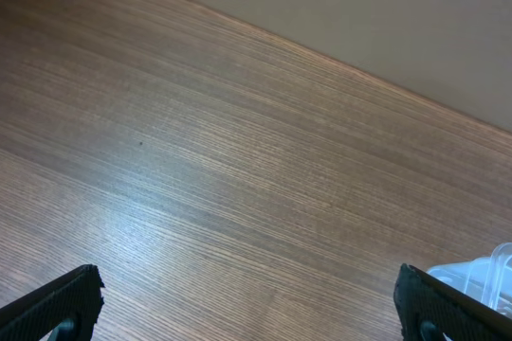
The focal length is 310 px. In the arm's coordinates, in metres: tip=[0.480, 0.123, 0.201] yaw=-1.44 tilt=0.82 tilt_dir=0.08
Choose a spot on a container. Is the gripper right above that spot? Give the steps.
Container: at (511, 296)
Going straight down, the gripper lands at: (235, 284)
Gap right in the picture ≈ 0.265 m
Gap up in the picture ≈ -0.009 m
Picture right, in the arm's axes = (cos(yaw), sin(yaw)) = (cos(-1.44), sin(-1.44)) = (0.130, -0.991)
Picture up, in the arm's axes = (-sin(yaw), cos(yaw)) = (0.991, 0.130)
Move = gap right · picture right + gap up · picture up = 0.265 · (0.130, -0.991) + (-0.009) · (0.991, 0.130) = (0.026, -0.264) m
New position = tip + move = (0.480, 0.123) + (0.026, -0.264) = (0.506, -0.141) m
Distance to move = √(0.026² + (-0.264)²) = 0.265 m
Lined up (within 0.02 m)? 0.265 ≥ 0.02, so no
